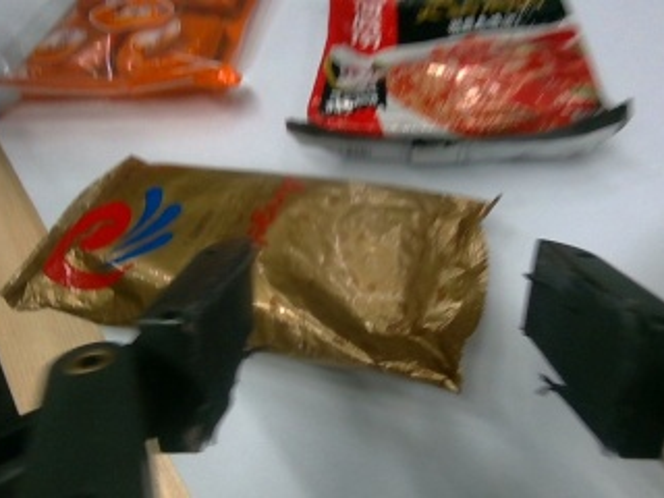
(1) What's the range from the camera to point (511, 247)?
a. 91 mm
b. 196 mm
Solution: b.
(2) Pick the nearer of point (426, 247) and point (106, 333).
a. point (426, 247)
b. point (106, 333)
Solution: a.
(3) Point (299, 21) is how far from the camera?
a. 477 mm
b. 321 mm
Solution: b.
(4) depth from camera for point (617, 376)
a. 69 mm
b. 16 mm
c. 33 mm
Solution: a.
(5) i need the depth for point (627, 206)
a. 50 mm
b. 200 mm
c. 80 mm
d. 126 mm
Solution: b.
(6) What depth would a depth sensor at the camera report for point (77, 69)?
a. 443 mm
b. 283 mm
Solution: b.
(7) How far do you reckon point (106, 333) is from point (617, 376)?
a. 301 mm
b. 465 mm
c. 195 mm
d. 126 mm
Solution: c.
